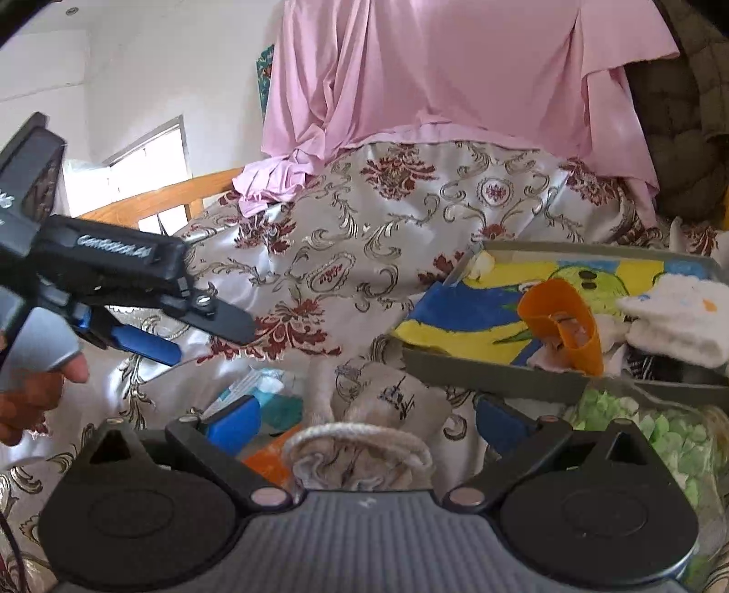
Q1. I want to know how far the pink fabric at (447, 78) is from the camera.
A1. 75 centimetres

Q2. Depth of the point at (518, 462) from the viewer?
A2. 6 centimetres

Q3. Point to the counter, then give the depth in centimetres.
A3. Can't see any counter

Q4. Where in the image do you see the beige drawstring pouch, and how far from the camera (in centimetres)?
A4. (360, 452), 14 centimetres

